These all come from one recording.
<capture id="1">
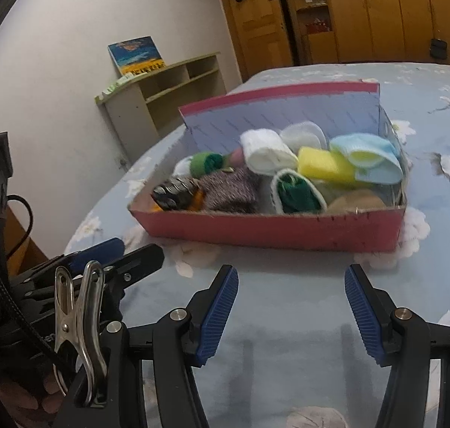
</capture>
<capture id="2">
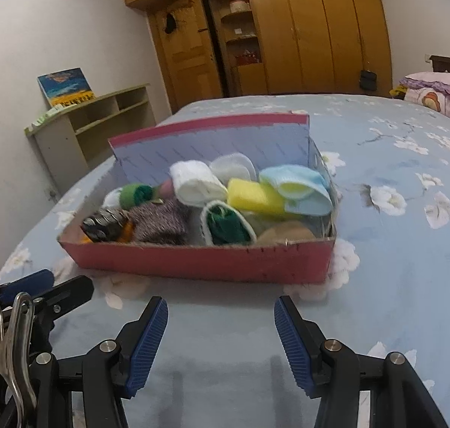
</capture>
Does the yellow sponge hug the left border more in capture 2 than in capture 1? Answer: yes
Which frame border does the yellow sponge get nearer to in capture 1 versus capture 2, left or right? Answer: right
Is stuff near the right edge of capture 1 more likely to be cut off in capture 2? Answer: no
